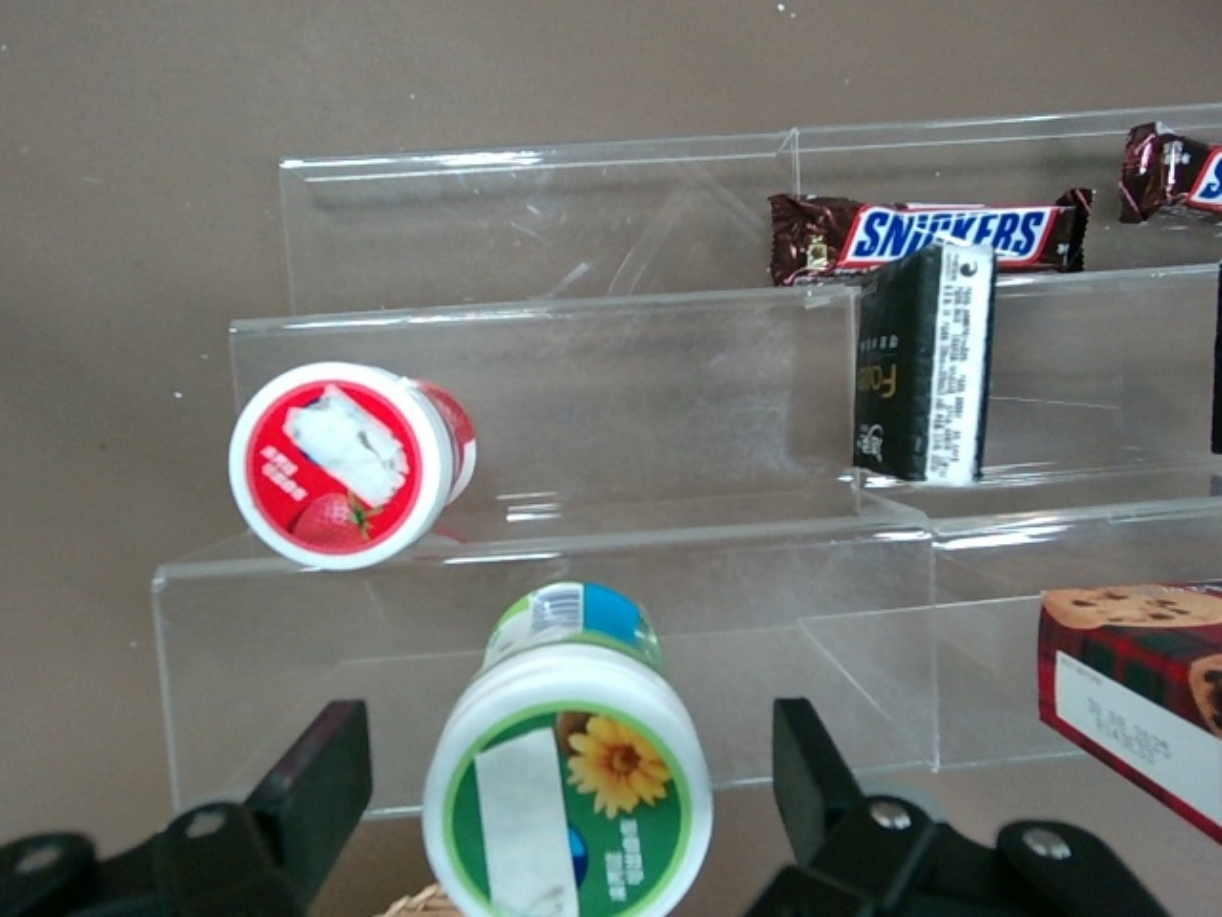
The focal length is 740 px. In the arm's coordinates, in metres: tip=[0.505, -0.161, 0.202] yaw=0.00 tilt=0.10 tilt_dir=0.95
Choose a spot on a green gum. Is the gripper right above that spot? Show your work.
Green gum: at (571, 774)
Spot straight below the gripper: (573, 712)
Offset right in the image ≈ -0.001 m
Offset up in the image ≈ -0.003 m
Image right, in the arm's axes = (cos(yaw), sin(yaw)) = (cos(0.00), sin(0.00)) = (1.000, 0.000)
Image up, in the arm's axes = (-sin(yaw), cos(yaw)) = (0.000, 1.000)
Move = offset right × image right + offset up × image up = -0.001 × (1.000, 0.000) + (-0.003) × (0.000, 1.000) = (-0.001, -0.003) m
Target = tip + move = (0.505, -0.161) + (-0.001, -0.003) = (0.504, -0.164) m
Distance to move = √((-0.001)² + (-0.003)²) = 0.003 m
Lined up (within 0.02 m)? 0.003 < 0.02, so yes
